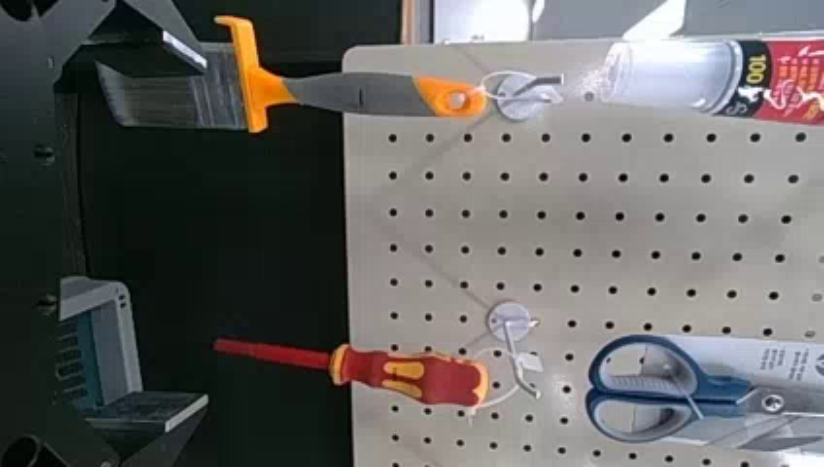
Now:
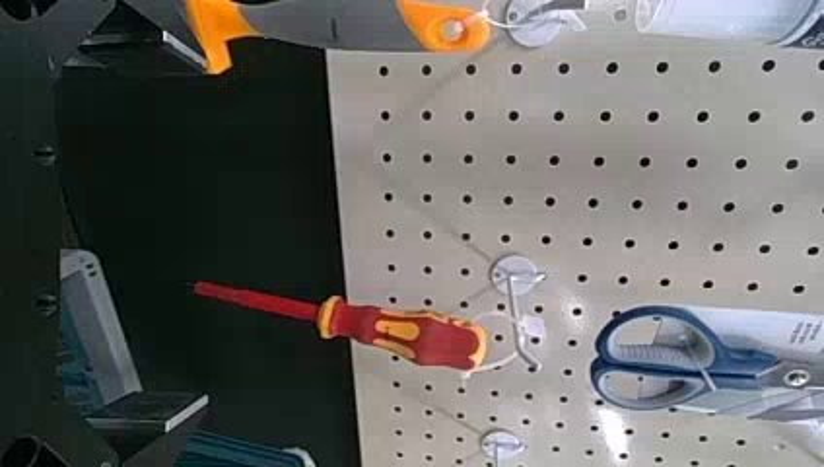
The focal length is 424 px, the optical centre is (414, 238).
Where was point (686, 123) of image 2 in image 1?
[651, 183]
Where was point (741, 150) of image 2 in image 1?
[699, 206]
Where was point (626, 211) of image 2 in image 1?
[607, 260]
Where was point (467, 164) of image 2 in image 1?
[465, 218]
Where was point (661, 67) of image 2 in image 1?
[625, 137]
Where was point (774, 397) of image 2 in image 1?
[756, 426]
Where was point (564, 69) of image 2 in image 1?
[546, 138]
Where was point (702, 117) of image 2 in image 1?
[664, 178]
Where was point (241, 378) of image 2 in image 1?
[236, 436]
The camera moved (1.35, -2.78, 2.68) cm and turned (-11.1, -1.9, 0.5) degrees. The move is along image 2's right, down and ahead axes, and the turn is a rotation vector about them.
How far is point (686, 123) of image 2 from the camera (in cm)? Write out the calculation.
Same point in image 1: (651, 183)
Lens distortion: small
Corrected for the turn = (651, 183) rotated by (11.1, 1.9, -0.5) degrees = (681, 92)
Disparity in y = 92 - 123 = -31 px
Pixels from centre = 92 - 238 = -146 px
Depth = (focal length * move down - pixels from centre * move ahead) / disparity = (424 * (-2.78) - (-146) * 2.68) / (-31) = (-1178.72 - (-391.28)) / (-31) = -787.44 / (-31) = 25.4 cm
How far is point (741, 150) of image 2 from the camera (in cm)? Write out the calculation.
Same point in image 1: (699, 206)
Lens distortion: small
Corrected for the turn = (699, 206) rotated by (11.1, 1.9, -0.5) degrees = (730, 117)
Disparity in y = 117 - 150 = -33 px
Pixels from centre = 117 - 238 = -121 px
Depth = (focal length * move down - pixels from centre * move ahead) / disparity = (424 * (-2.78) - (-121) * 2.68) / (-33) = (-1178.72 - (-324.28)) / (-33) = -854.44 / (-33) = 25.9 cm
